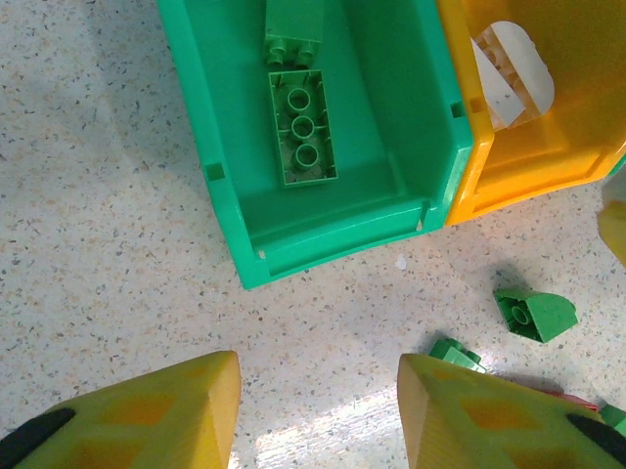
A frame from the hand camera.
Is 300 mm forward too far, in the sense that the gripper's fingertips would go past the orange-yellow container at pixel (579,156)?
yes
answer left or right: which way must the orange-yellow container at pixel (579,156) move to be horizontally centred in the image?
left
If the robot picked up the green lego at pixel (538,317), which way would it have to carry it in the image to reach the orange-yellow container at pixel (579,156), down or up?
up
